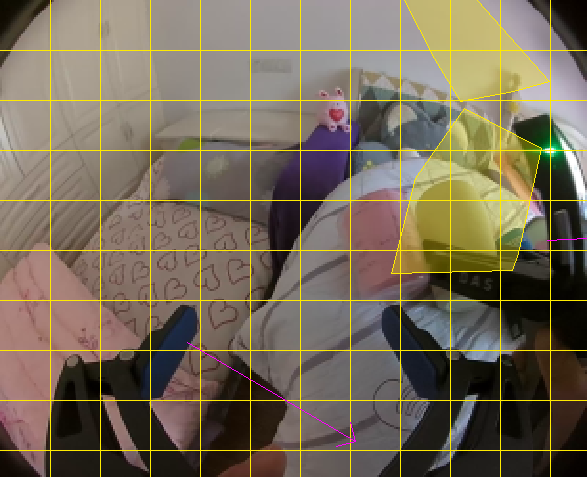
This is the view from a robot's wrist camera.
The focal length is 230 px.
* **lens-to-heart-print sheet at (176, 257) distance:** 74.8 centimeters
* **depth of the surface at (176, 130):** 114.1 centimeters
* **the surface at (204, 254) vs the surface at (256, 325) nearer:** the surface at (256, 325)
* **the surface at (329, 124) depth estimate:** 73.8 centimeters
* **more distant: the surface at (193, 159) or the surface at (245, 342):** the surface at (193, 159)
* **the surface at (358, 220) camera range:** 18.3 centimeters
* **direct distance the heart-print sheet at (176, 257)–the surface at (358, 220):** 73.6 centimeters
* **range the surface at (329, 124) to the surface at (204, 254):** 64.6 centimeters
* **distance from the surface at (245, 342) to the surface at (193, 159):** 88.2 centimeters
